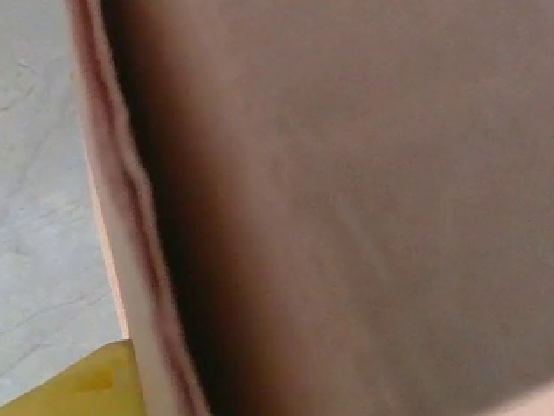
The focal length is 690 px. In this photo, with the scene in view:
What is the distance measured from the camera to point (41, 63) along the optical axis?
0.239m

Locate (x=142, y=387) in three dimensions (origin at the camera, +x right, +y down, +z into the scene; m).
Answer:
(-0.016, 0.021, 0.080)

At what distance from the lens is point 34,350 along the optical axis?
0.279 m

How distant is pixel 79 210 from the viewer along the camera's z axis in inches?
10.78

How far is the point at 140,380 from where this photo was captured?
0.082 meters

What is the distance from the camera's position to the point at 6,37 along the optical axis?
0.226m

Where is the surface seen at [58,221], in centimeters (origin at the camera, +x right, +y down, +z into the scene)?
(-8.7, 0.6, 26.8)

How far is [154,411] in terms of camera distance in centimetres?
7.4

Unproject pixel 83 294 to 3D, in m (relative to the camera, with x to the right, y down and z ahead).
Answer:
(-0.083, 0.037, 0.289)

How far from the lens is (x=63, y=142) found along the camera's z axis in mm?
258

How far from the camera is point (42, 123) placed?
0.248 m

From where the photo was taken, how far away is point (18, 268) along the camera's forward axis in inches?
10.26
